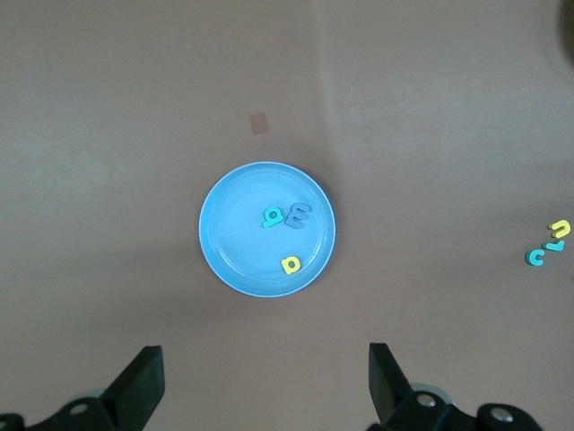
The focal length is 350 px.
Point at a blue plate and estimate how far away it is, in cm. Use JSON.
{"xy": [272, 260], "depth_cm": 52.7}
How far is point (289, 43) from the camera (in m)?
0.49
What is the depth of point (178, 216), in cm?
52.8
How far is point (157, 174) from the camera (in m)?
0.52
